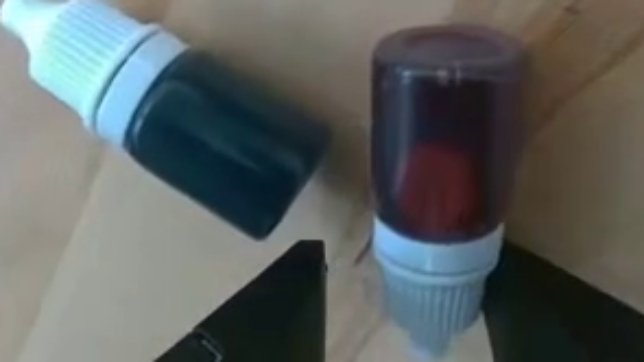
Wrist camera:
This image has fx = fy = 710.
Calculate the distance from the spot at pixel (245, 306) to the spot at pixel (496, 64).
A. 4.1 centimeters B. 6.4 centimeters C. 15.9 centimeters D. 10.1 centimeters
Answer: A
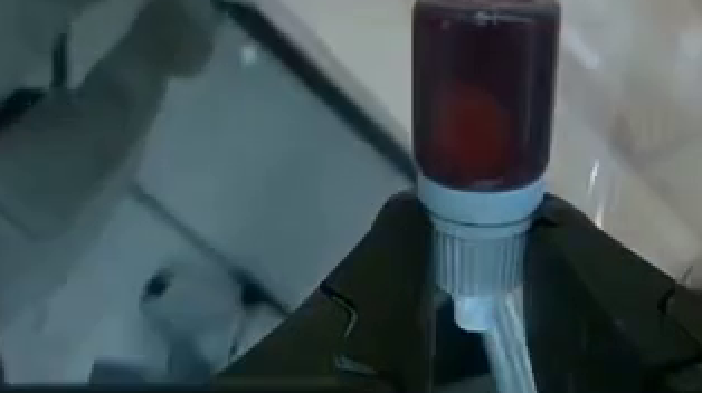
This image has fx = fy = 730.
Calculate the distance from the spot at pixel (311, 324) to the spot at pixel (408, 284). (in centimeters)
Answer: 1.3 centimeters
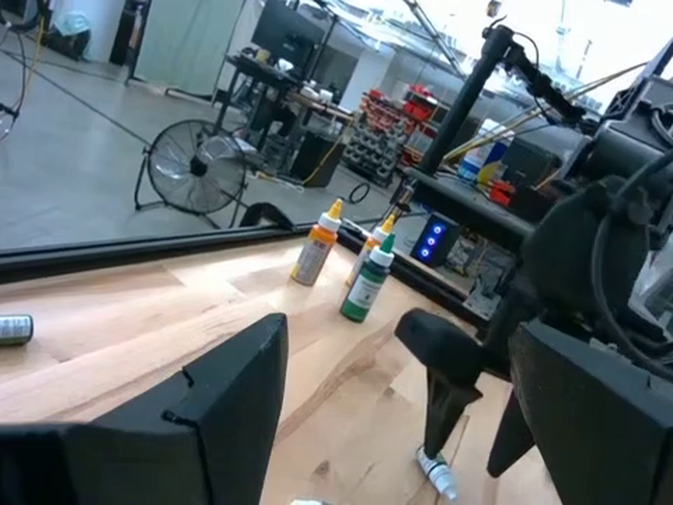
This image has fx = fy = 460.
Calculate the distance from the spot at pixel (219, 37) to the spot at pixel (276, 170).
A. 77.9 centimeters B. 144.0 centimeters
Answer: B
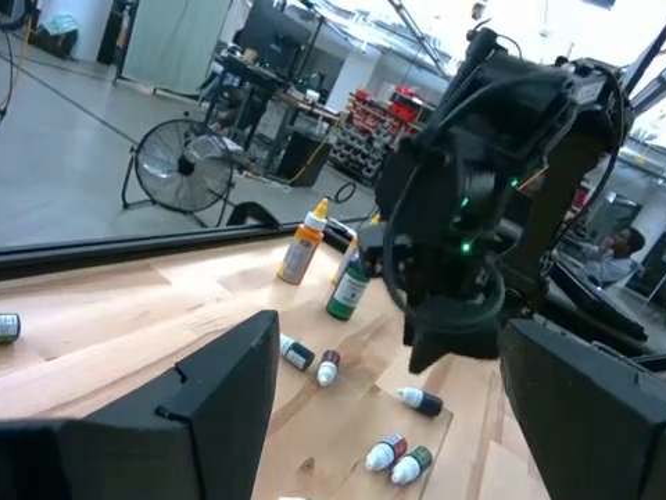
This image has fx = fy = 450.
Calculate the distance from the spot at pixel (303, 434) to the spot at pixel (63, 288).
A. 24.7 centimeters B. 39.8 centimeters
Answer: A
